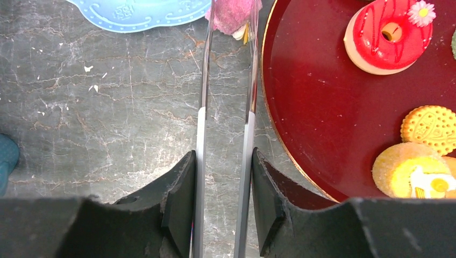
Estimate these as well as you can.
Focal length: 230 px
<question>In which direction and by how much should the end effector translate sideways to align with the red doughnut, in centimeters?</question>
<answer>right by 14.1</answer>
<question>How far forward along the gripper's pointing direction does the red doughnut sit relative to the gripper's fingertips, in centimeters? Leave out the unit.</question>
<answer>10.5</answer>
